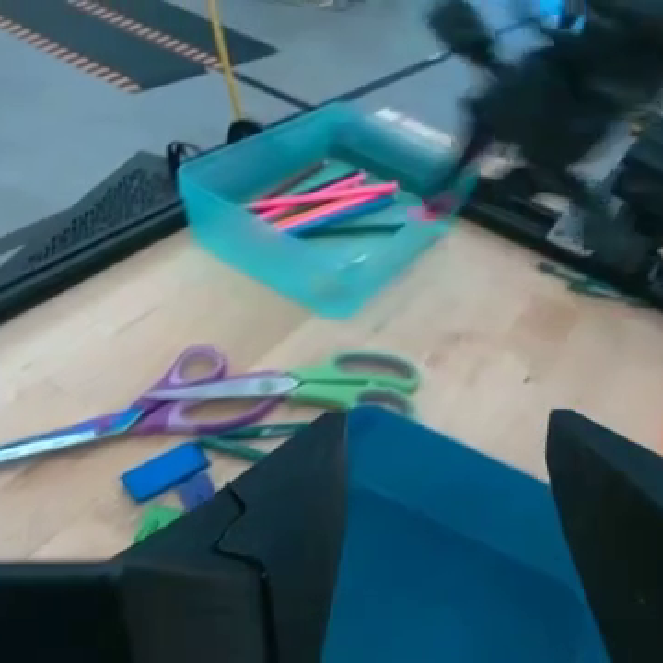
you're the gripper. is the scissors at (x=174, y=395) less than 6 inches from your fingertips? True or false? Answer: false
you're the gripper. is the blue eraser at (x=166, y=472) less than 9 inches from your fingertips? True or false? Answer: false
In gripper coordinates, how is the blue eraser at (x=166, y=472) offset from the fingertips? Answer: 5.9 inches left, 5.6 inches down and 8.3 inches forward
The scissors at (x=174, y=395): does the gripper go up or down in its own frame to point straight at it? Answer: down
